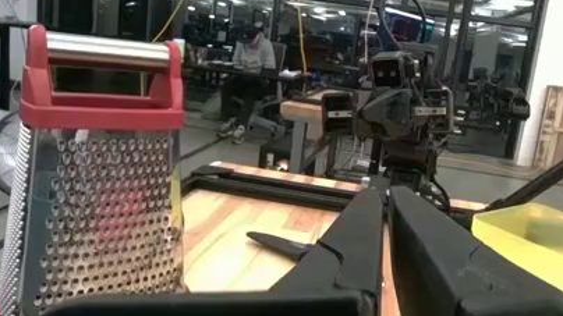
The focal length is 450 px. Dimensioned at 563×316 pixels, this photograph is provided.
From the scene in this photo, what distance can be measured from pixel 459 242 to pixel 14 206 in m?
0.39

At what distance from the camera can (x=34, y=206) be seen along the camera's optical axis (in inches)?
14.29

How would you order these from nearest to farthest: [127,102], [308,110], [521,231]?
[127,102], [521,231], [308,110]

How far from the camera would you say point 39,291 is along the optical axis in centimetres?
37.2

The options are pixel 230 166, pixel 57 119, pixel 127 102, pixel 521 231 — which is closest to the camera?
pixel 57 119

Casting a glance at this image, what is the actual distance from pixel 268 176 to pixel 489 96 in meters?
1.62

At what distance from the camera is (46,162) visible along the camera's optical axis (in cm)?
35.9

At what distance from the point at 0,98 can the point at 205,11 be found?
6.678 feet

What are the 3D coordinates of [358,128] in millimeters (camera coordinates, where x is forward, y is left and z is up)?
(642, -112, 42)

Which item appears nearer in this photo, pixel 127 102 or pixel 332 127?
pixel 127 102

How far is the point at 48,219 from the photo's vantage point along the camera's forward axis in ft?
1.20

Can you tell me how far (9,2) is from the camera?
13.303 feet

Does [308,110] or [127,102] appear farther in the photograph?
[308,110]

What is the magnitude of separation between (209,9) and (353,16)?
155.5 cm

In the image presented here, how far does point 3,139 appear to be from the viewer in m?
2.76

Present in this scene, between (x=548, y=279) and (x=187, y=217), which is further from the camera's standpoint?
(x=187, y=217)

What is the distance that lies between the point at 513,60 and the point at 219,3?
10.557 ft

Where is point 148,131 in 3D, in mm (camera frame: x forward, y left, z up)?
(385, 106, 22)

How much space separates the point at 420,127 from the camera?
2.327ft

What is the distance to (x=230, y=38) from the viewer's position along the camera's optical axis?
492.6 cm

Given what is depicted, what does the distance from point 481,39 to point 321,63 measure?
5.738ft

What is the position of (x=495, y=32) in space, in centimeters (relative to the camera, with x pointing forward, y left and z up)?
(448.1, -228.0, 133.9)

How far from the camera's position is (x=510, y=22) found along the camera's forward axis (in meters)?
4.41
